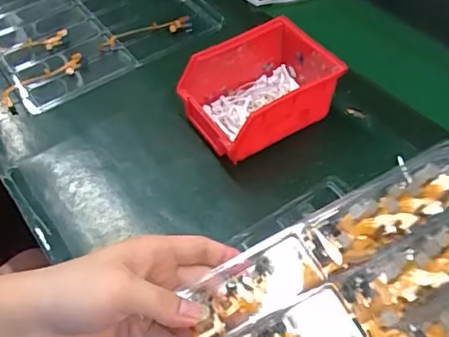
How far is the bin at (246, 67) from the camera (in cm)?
53.6
